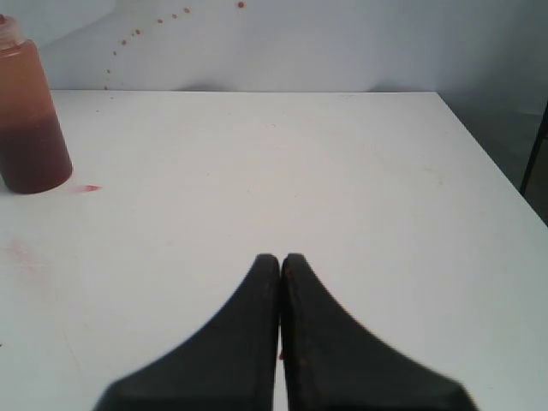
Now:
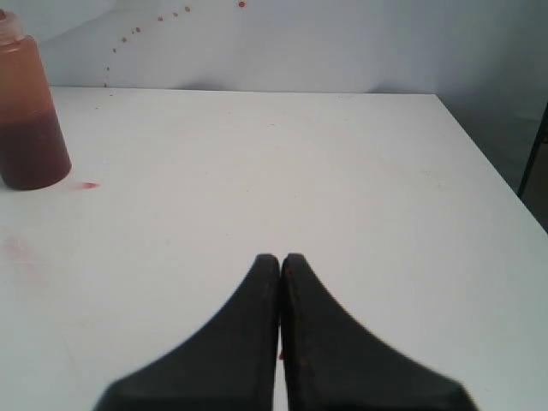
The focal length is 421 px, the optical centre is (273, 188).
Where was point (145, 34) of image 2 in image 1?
[145, 36]
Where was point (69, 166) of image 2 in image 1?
[71, 169]
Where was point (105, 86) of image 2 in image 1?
[106, 88]
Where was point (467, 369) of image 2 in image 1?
[469, 367]
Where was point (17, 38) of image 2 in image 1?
[17, 42]
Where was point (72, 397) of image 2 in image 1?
[75, 399]
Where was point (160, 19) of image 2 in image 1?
[160, 21]
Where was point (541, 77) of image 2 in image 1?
[542, 73]
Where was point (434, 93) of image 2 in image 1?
[435, 91]
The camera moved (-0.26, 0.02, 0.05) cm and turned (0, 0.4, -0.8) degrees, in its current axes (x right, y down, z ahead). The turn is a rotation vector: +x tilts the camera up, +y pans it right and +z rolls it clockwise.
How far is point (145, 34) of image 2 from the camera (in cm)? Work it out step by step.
In image 1: (145, 36)
Lens distortion: small
Without the rotation = (145, 36) rotated by (0, -0.4, 0.8) degrees = (144, 34)
Disparity in x = 144 - 145 = -1 px, too small to triangulate
Estimated depth ≈ 66.9 cm
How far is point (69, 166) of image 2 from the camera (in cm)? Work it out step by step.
In image 1: (71, 169)
Lens distortion: small
Without the rotation = (71, 169) rotated by (0, -0.4, 0.8) degrees = (68, 166)
Disparity in x = 68 - 69 = -1 px, too small to triangulate
Estimated depth ≈ 48.9 cm
